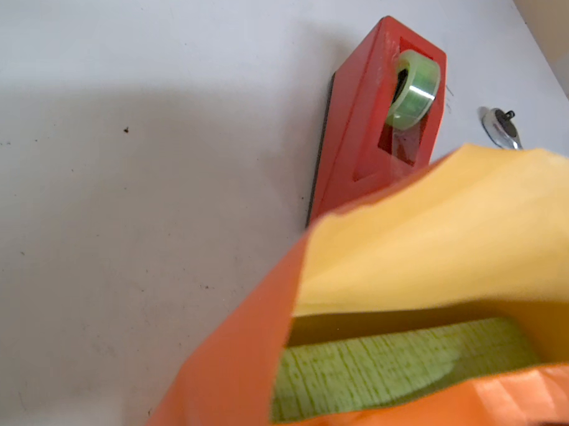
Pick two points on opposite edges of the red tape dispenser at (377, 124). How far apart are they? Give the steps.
Physical size ≈ 7.9 cm
Opposite edges: (325, 115), (436, 135)
Size in pixels = √((436 - 325)² + (135 - 115)²) = 113 px
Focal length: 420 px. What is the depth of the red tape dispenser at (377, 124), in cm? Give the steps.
Distance = focal length · physical size / size in pixels = 420 · 7.9 / 113 = 29.4 cm
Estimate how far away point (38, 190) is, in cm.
22.6
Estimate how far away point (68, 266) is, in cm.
21.8
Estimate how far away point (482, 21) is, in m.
0.502
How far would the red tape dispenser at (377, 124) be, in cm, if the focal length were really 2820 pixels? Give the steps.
Distance = focal length · physical size / size in pixels = 2820 · 7.9 / 113 = 197.2 cm
